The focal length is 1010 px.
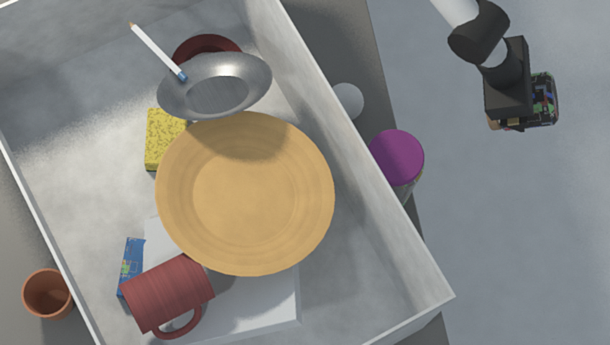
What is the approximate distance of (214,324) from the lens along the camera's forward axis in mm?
1279

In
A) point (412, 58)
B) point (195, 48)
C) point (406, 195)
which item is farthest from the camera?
point (412, 58)

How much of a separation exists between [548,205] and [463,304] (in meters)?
0.293

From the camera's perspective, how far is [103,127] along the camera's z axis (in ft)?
4.831

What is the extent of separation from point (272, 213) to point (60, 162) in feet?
1.168

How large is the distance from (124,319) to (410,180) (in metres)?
0.436

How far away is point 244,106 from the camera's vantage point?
129.6 centimetres

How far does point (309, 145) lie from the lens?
4.340 feet

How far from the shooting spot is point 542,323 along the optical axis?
2.074 meters

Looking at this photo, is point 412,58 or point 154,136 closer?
point 154,136

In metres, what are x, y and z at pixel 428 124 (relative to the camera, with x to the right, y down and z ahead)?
(0.269, -0.104, 2.197)

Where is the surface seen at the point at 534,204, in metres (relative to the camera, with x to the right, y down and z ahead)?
(0.491, 0.069, 2.156)

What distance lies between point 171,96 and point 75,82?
22.4cm

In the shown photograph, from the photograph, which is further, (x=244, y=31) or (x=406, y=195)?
(x=244, y=31)

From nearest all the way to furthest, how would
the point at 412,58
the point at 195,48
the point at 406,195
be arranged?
the point at 406,195
the point at 195,48
the point at 412,58

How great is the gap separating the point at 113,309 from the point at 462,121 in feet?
3.485

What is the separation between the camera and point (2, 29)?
4.367 feet

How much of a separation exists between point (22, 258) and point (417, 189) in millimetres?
980

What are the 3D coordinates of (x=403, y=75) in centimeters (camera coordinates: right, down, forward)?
(21.9, -21.4, 223.0)

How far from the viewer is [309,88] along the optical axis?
4.472 feet

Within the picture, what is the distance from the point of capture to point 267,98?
1.507m

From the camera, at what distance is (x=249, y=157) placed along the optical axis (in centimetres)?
132.1
